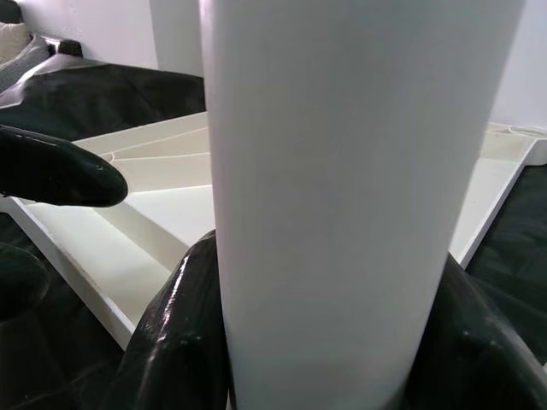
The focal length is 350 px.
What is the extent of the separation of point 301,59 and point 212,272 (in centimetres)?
4.1

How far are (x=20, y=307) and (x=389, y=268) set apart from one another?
12.6cm

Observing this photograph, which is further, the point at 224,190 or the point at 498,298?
the point at 498,298

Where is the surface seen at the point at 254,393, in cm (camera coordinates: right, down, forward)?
(-0.4, 3.4, 6.1)

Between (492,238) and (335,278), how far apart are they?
0.230 m

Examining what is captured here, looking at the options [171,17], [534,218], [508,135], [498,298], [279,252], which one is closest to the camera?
[279,252]

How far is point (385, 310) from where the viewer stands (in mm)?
54

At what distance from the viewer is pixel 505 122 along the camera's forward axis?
0.409m

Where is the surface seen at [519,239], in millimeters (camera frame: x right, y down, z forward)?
(168, 27, 235)

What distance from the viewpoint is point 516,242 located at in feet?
0.760

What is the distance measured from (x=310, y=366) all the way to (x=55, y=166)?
132 mm

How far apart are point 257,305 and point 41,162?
0.421ft

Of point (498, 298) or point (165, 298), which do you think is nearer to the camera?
point (165, 298)

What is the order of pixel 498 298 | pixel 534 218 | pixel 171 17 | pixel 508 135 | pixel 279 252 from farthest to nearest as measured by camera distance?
pixel 171 17, pixel 508 135, pixel 534 218, pixel 498 298, pixel 279 252

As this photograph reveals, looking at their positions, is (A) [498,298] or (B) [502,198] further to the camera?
(B) [502,198]

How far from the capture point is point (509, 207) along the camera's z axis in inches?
10.79

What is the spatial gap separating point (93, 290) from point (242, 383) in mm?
121

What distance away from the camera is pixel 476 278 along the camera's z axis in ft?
0.649

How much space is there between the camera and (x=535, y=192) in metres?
0.303

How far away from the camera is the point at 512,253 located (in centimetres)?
22.1

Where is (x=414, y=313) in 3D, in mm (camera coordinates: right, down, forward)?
(23, 19, 56)

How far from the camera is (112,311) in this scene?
0.147 meters

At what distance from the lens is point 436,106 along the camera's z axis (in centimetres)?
4.8
